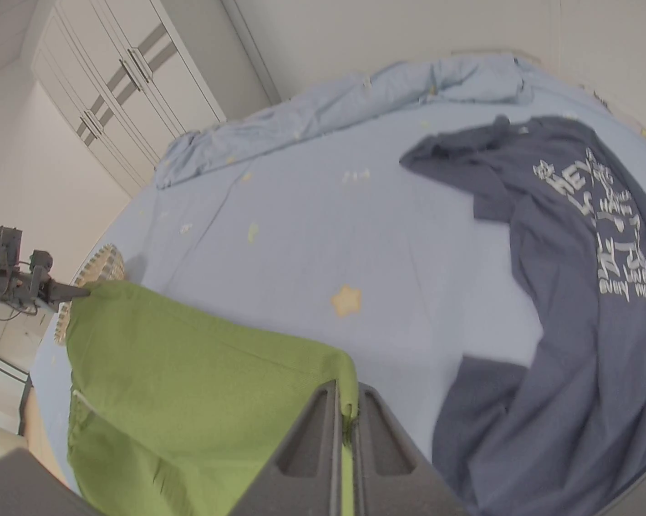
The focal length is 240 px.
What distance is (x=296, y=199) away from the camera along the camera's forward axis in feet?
1.357

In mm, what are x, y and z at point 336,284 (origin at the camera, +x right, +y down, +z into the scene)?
(15, 31, 270)

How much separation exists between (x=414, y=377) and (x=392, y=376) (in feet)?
0.063

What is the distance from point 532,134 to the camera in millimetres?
298

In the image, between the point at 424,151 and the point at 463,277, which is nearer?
the point at 463,277

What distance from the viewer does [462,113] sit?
0.435 metres

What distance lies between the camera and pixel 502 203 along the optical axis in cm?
23.5

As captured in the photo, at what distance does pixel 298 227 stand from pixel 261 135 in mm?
459

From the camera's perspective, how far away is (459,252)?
0.238 metres

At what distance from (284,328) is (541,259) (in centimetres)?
28.9

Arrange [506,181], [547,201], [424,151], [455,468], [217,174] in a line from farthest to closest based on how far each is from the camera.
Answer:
[217,174] > [424,151] > [506,181] > [547,201] > [455,468]

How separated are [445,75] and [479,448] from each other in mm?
734

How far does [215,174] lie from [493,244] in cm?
73.3

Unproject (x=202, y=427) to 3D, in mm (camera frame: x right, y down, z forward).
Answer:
(-109, 147, 168)

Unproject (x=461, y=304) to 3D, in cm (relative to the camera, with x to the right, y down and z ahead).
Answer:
(13.3, 4.4, 20.3)

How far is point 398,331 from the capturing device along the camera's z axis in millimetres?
210

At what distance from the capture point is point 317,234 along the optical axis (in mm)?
336

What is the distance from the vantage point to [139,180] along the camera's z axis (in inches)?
67.05

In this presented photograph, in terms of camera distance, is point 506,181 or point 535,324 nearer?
point 535,324

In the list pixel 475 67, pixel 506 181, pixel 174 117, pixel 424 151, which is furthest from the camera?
pixel 174 117

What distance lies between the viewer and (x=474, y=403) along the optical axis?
0.464ft

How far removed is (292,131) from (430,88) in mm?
385

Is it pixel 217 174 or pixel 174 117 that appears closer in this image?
pixel 217 174
